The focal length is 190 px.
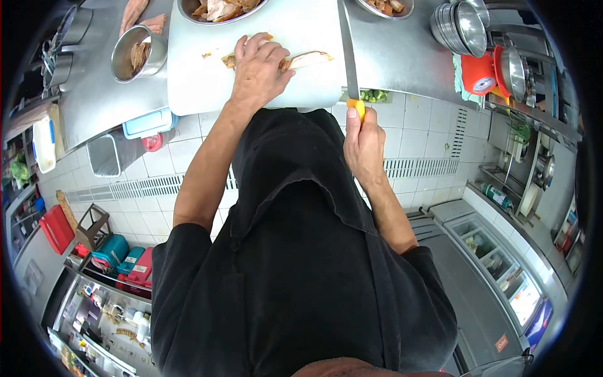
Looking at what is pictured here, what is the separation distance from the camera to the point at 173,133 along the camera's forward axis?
1.157m

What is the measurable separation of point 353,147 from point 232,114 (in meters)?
0.205

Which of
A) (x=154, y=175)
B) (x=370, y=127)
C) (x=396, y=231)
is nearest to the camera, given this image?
(x=370, y=127)

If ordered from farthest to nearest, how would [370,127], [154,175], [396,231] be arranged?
[154,175], [396,231], [370,127]

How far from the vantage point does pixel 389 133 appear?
1.355m

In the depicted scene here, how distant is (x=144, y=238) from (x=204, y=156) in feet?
7.287

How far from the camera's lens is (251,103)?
1.000 feet

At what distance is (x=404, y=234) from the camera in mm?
328

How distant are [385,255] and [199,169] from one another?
1.031ft

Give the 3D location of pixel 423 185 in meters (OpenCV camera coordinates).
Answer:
(1.288, -0.010, 1.636)

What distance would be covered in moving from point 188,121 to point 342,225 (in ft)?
4.318

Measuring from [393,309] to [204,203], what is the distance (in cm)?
31.4

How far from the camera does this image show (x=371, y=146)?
0.927 ft

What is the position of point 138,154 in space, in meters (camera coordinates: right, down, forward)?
(-1.036, -0.214, 0.940)

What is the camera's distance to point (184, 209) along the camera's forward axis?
0.283 metres

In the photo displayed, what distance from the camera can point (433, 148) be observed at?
1.448 metres

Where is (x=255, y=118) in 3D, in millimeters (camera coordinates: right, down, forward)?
(-167, -287, 758)

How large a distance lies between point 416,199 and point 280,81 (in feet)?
6.259

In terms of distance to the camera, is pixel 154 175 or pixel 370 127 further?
pixel 154 175

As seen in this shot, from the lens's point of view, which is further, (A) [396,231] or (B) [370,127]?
(A) [396,231]

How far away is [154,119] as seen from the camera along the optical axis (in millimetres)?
724

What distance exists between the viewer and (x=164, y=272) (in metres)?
0.201
